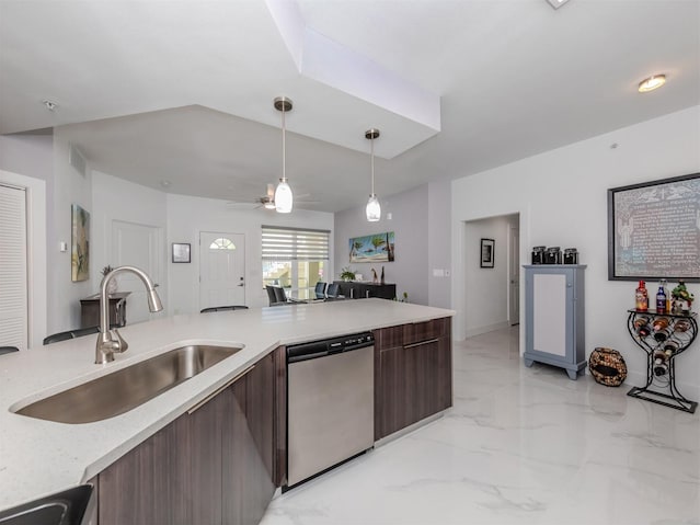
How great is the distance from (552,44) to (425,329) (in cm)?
197

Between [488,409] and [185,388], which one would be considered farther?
[488,409]

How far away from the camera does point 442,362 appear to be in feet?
7.35

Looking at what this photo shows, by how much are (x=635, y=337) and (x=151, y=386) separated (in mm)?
3978

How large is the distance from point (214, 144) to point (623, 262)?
4354 mm

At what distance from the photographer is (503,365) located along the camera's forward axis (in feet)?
11.4

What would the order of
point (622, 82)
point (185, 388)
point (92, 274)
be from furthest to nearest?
1. point (92, 274)
2. point (622, 82)
3. point (185, 388)

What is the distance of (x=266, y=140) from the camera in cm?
303

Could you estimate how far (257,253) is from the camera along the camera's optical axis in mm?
6157

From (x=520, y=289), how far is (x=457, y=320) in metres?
1.14

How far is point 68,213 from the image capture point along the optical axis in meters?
3.01

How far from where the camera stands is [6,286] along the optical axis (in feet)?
7.87

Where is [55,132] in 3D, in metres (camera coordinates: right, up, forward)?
(-2.70, 1.19, 2.67)

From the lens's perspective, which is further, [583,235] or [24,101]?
[583,235]

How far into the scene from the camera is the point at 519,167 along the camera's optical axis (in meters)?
3.75

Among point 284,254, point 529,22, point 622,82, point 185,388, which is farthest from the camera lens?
point 284,254

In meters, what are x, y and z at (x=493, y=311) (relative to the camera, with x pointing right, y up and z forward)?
(2.57, -0.88, 5.24)

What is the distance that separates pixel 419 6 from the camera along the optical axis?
153 centimetres

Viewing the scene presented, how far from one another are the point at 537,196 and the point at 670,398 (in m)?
2.30

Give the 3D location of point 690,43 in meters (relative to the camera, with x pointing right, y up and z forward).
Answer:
(2.09, 1.34, 1.80)

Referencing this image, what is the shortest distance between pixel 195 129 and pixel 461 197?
11.9ft

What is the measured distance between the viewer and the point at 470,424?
223 centimetres

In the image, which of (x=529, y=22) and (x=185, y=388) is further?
(x=529, y=22)
